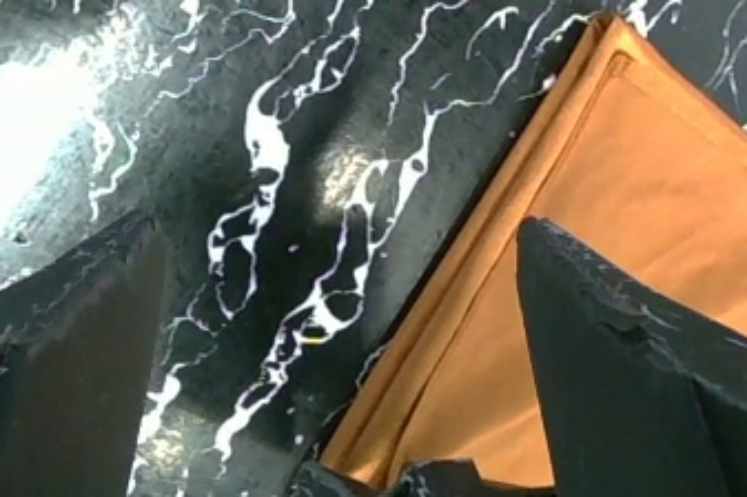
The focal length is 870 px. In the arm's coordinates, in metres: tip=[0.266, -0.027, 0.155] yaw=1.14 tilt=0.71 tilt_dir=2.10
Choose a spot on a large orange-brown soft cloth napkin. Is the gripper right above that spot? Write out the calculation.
Large orange-brown soft cloth napkin: at (628, 158)
Spot straight below the gripper: (145, 58)
Gap right in the picture ≈ 0.203 m
Gap up in the picture ≈ -0.062 m
Picture right, in the arm's axes = (cos(yaw), sin(yaw)) = (cos(1.14), sin(1.14)) = (0.418, 0.909)
Picture up, in the arm's axes = (-sin(yaw), cos(yaw)) = (-0.909, 0.418)
Move = gap right × picture right + gap up × picture up = 0.203 × (0.418, 0.909) + (-0.062) × (-0.909, 0.418) = (0.141, 0.159) m
Target = tip + move = (0.266, -0.027) + (0.141, 0.159) = (0.407, 0.132) m
Length of the move = √(0.141² + 0.159²) = 0.213 m
Lined up (within 0.02 m)? 0.213 ≥ 0.02, so no
